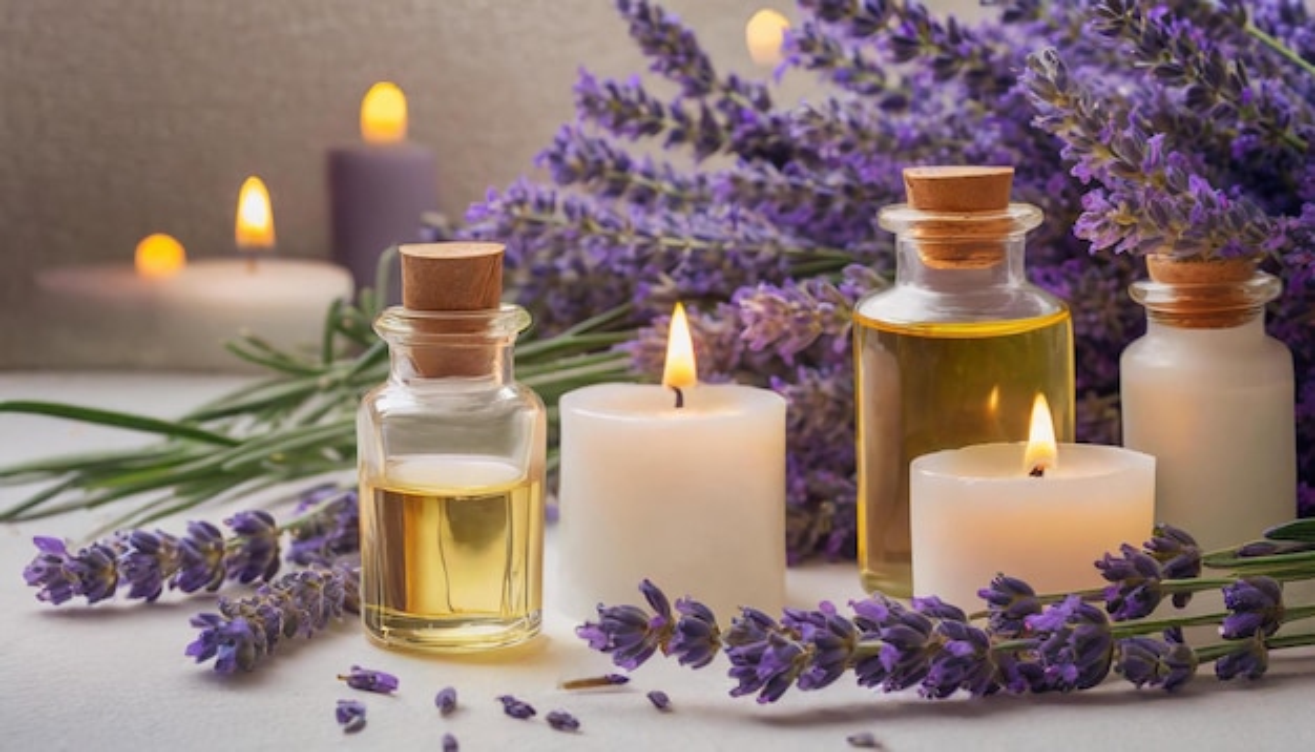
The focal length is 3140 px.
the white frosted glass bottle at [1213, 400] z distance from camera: 70.3 centimeters
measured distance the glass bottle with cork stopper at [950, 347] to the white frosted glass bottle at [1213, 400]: 6.1 centimeters
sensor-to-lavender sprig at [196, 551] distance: 73.3 centimeters
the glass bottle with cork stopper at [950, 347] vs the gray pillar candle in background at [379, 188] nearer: The glass bottle with cork stopper
